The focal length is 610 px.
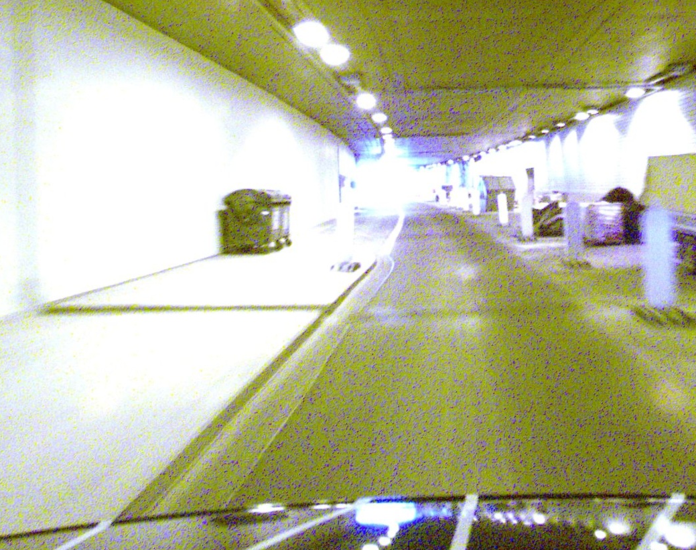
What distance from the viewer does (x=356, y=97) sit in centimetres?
1760

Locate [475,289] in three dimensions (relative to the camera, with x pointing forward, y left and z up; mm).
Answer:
(9855, -2166, -234)

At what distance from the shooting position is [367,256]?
14.4m

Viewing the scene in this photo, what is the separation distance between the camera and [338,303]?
28.5 feet

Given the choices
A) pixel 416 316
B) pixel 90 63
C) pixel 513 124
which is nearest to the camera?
pixel 416 316

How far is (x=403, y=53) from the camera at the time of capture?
11954 millimetres

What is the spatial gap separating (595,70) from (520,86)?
269 cm

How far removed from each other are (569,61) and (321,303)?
842 centimetres

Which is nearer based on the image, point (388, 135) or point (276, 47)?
point (276, 47)

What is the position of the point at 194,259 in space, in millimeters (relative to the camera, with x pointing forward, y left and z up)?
(13024, 2818, 371)

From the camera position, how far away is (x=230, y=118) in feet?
48.6

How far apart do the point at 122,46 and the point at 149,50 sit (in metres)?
0.83

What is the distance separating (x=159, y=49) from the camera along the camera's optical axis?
11212 mm

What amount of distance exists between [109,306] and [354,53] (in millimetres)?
6528

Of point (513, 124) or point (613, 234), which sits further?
point (513, 124)

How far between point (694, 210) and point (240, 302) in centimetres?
658

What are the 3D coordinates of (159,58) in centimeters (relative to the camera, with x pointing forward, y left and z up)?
(1123, 316, 384)

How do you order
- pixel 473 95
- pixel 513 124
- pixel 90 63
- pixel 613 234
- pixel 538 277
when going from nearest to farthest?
pixel 90 63 → pixel 538 277 → pixel 613 234 → pixel 473 95 → pixel 513 124

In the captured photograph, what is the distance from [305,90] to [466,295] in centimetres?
994

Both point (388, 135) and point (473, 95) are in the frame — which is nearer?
point (473, 95)

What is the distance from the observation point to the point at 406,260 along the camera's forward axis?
46.3 ft

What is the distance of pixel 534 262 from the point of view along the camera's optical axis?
487 inches

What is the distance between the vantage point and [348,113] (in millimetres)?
22430
